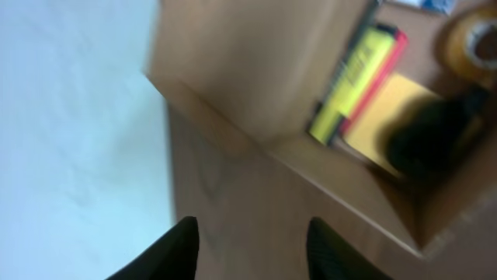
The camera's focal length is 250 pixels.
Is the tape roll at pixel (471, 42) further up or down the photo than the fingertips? up
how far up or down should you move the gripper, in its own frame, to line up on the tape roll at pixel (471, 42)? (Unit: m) up 0.055
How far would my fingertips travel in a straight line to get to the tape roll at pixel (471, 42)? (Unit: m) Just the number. 0.226
